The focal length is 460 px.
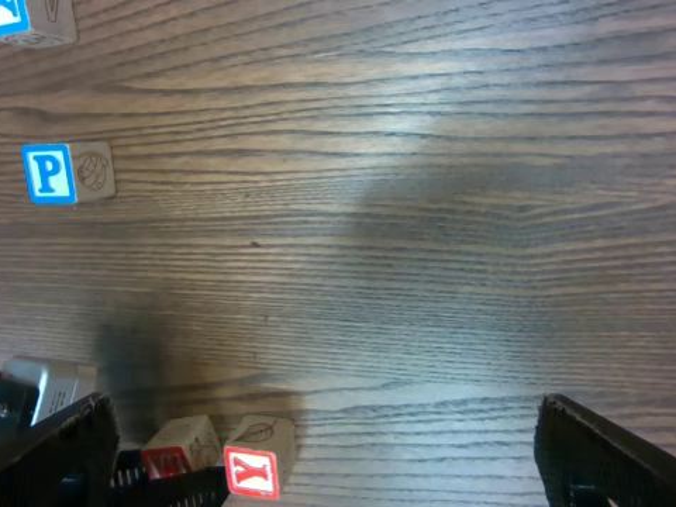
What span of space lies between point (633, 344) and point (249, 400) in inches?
7.83

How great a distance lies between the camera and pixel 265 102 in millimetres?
219

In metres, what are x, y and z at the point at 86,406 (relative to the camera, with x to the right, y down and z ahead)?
(-0.046, 0.028, 0.082)

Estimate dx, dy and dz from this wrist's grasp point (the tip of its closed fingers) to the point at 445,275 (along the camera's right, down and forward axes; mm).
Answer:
(55, -24, 126)

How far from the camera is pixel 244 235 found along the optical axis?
24.0 centimetres

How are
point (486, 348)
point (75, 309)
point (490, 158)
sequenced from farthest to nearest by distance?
point (75, 309) → point (486, 348) → point (490, 158)

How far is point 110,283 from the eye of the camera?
269mm

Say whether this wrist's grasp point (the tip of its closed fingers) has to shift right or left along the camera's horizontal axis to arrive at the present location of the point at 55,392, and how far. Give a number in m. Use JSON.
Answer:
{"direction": "left", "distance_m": 0.120}

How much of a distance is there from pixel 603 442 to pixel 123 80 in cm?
25.3

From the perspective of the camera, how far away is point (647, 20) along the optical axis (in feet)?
0.58

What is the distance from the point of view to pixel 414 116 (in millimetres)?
206

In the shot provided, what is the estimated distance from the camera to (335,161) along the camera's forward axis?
21.9 centimetres

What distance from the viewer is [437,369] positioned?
0.23 m

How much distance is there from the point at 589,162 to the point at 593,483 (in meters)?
0.15

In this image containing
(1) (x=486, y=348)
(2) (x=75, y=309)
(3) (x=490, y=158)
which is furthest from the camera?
(2) (x=75, y=309)

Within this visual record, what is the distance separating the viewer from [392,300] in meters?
0.23

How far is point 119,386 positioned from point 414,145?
0.772 feet

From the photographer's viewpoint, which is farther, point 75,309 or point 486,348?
point 75,309

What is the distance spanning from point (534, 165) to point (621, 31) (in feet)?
0.19

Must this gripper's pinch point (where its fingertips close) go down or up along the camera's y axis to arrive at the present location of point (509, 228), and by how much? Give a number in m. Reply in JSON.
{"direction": "up", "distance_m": 0.046}

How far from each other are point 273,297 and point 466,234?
0.10 metres

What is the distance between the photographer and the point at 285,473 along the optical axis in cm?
24.8

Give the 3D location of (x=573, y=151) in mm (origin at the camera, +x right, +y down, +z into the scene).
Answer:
(99, -43, 194)

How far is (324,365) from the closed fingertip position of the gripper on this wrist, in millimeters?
156

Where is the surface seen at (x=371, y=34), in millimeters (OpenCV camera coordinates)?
(15, -97, 201)

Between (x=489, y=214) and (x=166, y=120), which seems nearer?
(x=489, y=214)

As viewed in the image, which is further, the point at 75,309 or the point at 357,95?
the point at 75,309
